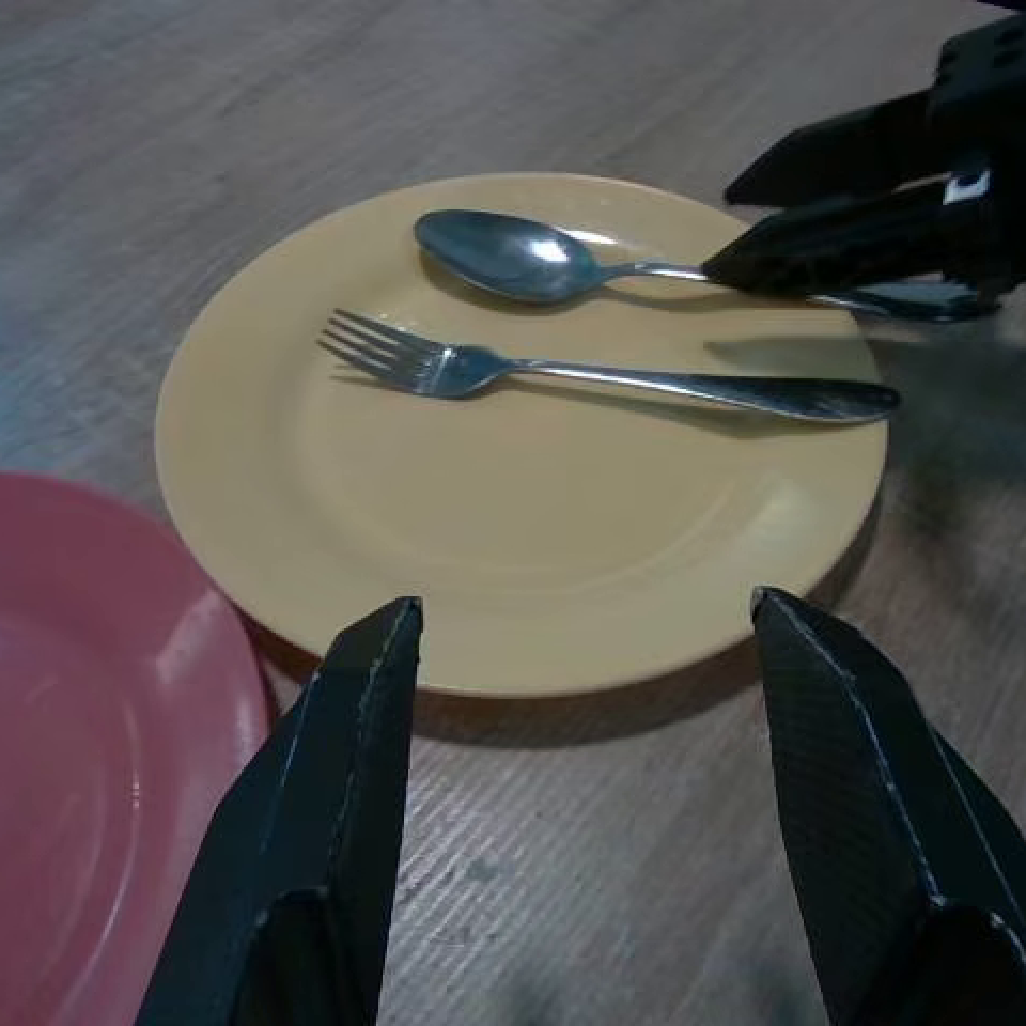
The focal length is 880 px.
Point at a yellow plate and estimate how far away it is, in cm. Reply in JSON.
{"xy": [586, 535], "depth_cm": 25.4}
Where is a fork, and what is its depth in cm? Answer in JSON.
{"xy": [420, 364], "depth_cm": 29.7}
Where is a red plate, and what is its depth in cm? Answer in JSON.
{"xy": [39, 700], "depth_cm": 22.9}
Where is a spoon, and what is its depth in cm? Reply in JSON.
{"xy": [529, 261], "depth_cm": 31.3}
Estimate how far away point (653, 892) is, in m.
0.206
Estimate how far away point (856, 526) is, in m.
0.237
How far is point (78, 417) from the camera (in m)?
0.306
